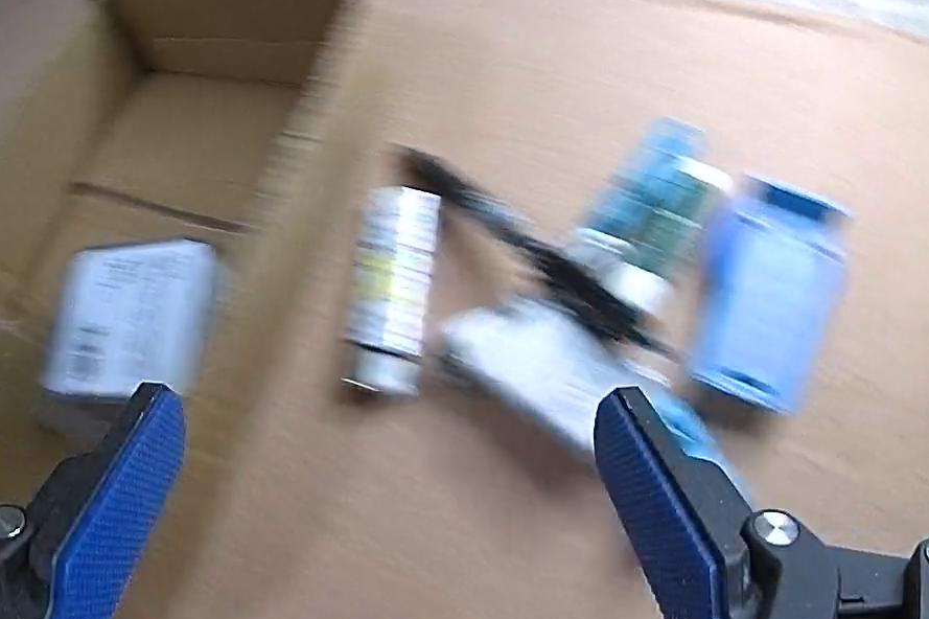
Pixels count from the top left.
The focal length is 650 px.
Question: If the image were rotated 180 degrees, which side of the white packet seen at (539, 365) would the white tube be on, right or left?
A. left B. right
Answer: B

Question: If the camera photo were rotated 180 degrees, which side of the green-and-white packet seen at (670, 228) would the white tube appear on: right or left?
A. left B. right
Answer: B

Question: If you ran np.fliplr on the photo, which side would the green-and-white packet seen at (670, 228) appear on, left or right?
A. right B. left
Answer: B

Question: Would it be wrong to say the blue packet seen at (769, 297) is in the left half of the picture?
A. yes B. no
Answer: A

